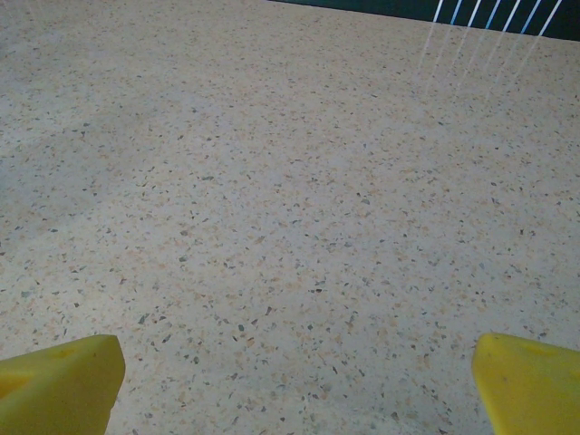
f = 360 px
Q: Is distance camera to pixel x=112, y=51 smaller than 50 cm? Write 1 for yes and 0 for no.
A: 1
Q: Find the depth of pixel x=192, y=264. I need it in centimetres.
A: 19.1 cm
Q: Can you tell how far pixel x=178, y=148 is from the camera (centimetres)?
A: 24.6 cm
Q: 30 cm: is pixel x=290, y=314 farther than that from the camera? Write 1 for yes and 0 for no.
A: 0
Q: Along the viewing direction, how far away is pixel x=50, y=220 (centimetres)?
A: 20.4 cm
